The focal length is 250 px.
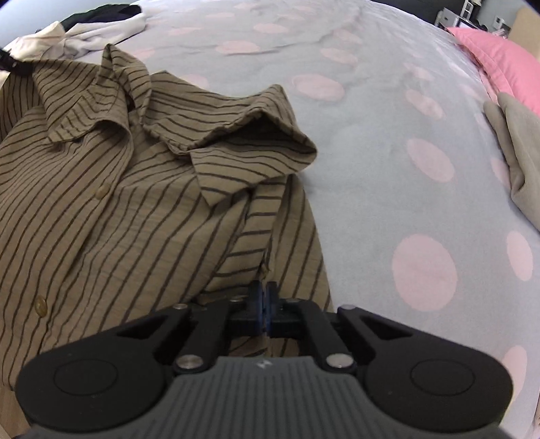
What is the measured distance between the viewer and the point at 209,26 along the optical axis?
433mm

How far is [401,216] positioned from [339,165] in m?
0.078

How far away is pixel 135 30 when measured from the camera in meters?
0.409

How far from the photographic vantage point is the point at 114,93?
8.24 inches

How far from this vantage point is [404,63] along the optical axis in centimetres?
40.8

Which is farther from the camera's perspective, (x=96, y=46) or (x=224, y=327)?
(x=96, y=46)

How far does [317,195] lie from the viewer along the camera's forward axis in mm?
217

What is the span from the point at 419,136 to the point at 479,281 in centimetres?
19.5

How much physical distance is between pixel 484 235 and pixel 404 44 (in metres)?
0.583

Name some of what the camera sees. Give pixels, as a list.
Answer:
- collar (99,110)

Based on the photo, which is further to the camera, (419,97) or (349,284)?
(419,97)

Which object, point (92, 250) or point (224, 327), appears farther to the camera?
point (92, 250)

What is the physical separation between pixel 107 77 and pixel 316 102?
25.4cm

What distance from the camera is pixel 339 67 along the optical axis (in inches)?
13.74

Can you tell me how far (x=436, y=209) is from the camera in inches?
8.71

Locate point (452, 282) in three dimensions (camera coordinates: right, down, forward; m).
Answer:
(0.166, 0.057, 0.182)

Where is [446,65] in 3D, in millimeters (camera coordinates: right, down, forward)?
(484, -428, 474)

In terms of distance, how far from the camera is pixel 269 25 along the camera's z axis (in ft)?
1.460
